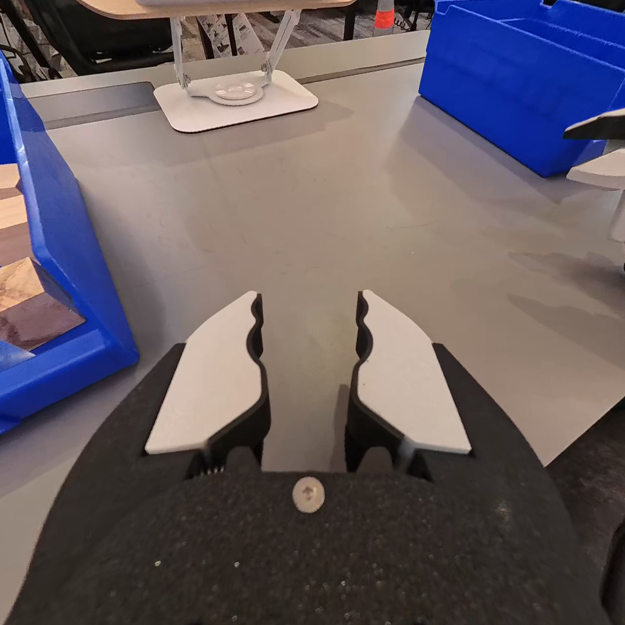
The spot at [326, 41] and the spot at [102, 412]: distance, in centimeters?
399.2 cm
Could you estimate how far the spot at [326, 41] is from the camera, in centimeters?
281.7 cm
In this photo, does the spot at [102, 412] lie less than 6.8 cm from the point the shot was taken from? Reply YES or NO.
NO
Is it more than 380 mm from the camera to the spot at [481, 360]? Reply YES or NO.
NO
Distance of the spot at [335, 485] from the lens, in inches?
2.0 in
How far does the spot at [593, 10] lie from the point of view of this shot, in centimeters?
36.1 cm
